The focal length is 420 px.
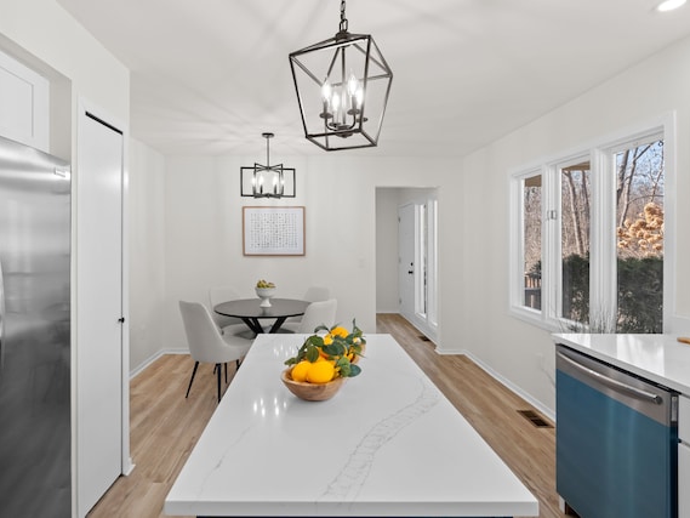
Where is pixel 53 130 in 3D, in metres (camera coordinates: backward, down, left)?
(-1.97, -0.60, 1.35)

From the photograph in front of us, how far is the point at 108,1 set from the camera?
189 centimetres

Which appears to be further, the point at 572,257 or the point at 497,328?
the point at 497,328

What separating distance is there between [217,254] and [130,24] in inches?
126

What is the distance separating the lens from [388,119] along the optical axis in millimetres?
3631

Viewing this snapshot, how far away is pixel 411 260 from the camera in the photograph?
23.8ft

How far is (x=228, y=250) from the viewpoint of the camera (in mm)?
5057

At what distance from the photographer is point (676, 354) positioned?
1.80 m

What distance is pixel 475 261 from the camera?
192 inches

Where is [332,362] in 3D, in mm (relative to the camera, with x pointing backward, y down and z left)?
(-1281, 312, 36)

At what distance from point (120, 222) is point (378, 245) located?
19.5 ft

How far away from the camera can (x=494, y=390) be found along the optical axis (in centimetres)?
394

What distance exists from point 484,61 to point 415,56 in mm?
427

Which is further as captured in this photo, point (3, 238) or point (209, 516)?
point (3, 238)

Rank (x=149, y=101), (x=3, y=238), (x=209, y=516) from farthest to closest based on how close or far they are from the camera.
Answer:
(x=149, y=101) > (x=3, y=238) > (x=209, y=516)

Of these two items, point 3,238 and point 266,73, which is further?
point 266,73

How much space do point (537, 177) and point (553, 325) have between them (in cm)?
132

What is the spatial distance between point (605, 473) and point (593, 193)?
1.87 meters

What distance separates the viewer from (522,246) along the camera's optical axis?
401 centimetres

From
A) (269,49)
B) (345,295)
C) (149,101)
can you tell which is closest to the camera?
(269,49)

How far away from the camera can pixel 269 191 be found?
194 inches

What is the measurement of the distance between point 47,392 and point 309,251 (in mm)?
3588

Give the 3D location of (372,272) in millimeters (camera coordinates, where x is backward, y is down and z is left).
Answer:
(-5131, 161, -341)
